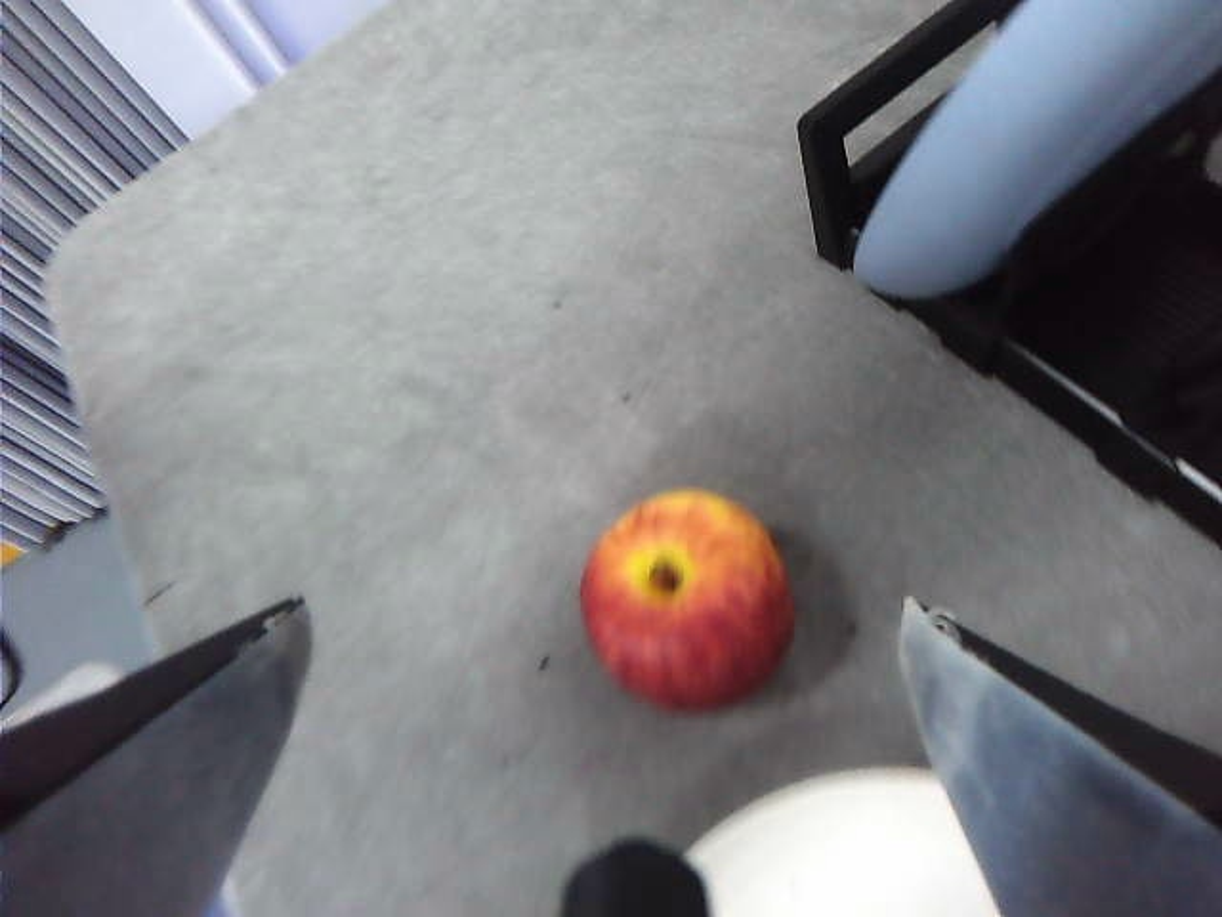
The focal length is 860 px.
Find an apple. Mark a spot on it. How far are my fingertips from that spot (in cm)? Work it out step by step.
Where the fingertips would meet: at (625, 622), depth ≈ 13.4 cm
Apple: at (688, 595), depth ≈ 26.9 cm
Ahead = object depth − fingertip depth = 26.9 − 13.4 = 13.5 cm
Right of the fingertips ≈ 2.0 cm
Down from the fingertips ≈ 1.8 cm
Straight-line distance = √(ahead² + right² + down²) = √(13.5² + 2.0² + 1.8²) = 13.8 cm
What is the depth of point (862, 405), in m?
0.349
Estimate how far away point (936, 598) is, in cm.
30.6
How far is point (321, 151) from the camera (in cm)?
54.5
